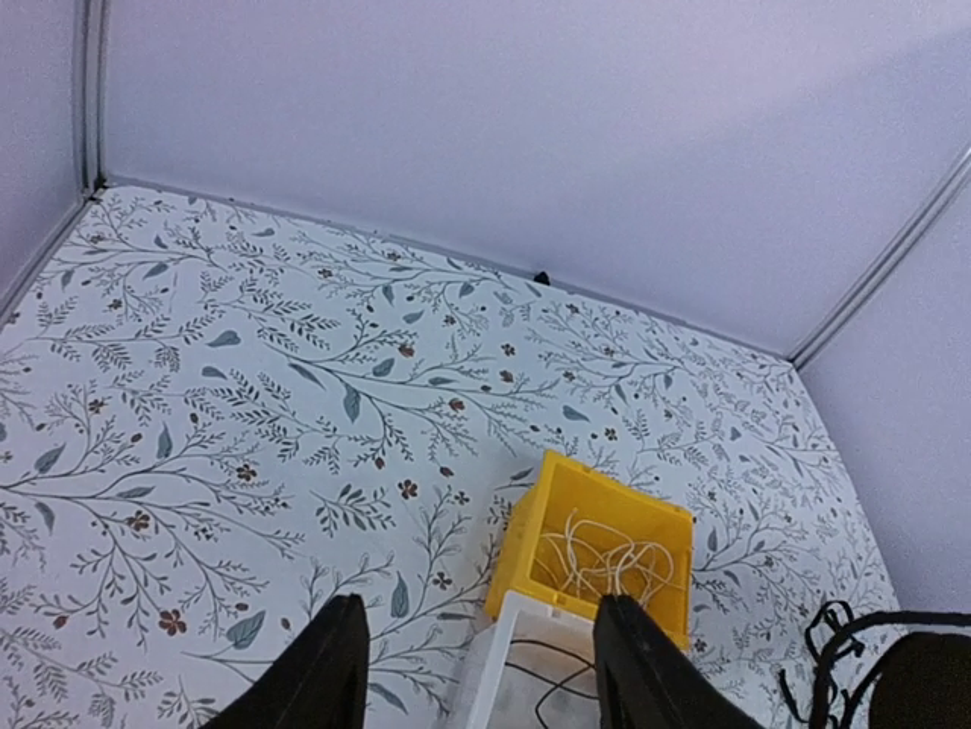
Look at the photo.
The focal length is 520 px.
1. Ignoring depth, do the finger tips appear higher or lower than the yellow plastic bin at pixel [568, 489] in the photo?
lower
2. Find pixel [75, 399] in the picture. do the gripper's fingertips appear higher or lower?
lower
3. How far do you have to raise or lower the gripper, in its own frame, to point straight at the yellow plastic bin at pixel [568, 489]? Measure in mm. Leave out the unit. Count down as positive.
169
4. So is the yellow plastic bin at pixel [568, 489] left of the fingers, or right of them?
right
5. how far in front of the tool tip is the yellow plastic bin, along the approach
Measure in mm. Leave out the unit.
241
